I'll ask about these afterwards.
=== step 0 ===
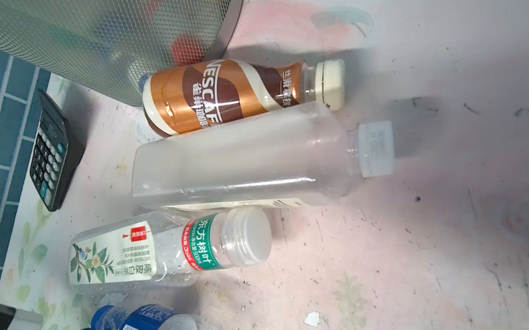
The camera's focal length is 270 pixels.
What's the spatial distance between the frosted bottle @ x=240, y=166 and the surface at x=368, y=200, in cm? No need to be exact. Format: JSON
{"answer_cm": 9}
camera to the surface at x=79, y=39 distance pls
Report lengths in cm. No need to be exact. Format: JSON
{"answer_cm": 22}
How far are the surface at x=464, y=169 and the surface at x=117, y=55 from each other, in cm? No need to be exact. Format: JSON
{"answer_cm": 28}
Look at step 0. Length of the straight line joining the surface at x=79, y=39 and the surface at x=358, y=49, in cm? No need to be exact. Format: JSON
{"answer_cm": 22}
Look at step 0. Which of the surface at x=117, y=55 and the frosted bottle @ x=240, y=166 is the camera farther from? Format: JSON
{"answer": "surface at x=117, y=55"}
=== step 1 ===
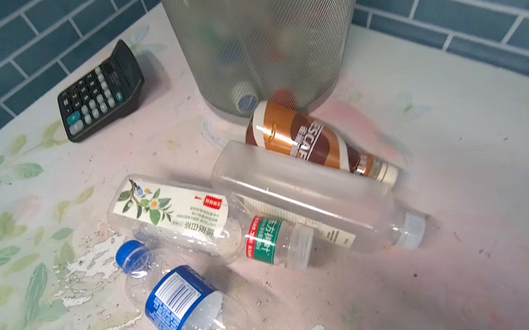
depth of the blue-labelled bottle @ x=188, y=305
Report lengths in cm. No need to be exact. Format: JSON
{"answer_cm": 21}
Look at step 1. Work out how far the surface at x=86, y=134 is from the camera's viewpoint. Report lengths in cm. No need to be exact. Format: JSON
{"answer_cm": 40}
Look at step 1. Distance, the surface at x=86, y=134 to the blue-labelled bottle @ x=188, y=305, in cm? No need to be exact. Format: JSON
{"answer_cm": 32}
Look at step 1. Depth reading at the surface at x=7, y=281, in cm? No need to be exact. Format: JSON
{"answer_cm": 29}
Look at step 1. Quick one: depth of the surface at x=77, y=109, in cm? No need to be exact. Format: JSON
{"answer_cm": 42}
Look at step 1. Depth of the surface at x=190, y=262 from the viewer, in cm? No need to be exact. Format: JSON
{"answer_cm": 28}
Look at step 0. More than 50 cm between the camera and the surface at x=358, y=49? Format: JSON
{"answer": false}
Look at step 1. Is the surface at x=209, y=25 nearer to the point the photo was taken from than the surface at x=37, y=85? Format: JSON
{"answer": true}
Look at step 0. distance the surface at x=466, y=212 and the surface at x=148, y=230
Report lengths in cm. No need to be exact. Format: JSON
{"answer_cm": 22}
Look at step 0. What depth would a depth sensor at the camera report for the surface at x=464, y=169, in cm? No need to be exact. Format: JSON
{"answer_cm": 17}
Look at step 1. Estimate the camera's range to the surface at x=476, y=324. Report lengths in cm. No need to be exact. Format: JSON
{"answer_cm": 23}
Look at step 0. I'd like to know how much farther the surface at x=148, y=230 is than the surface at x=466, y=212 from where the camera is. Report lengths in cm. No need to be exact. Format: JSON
{"answer_cm": 4}
